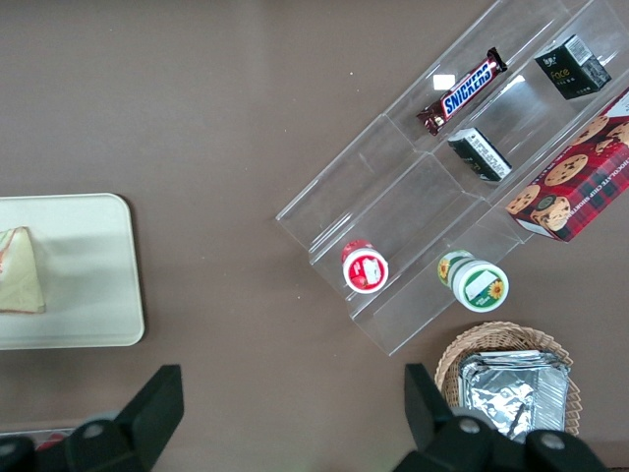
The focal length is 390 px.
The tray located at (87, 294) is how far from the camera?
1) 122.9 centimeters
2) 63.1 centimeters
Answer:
2) 63.1 centimeters
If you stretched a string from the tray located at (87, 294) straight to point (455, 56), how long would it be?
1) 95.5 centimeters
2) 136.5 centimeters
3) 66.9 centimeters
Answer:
3) 66.9 centimeters
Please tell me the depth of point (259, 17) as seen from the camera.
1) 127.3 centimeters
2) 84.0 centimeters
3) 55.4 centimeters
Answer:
3) 55.4 centimeters
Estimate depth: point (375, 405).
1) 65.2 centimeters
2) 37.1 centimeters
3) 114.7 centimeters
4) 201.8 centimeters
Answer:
1) 65.2 centimeters
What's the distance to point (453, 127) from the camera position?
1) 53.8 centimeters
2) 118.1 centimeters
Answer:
1) 53.8 centimeters
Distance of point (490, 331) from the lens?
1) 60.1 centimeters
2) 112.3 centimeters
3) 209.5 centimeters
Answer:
1) 60.1 centimeters
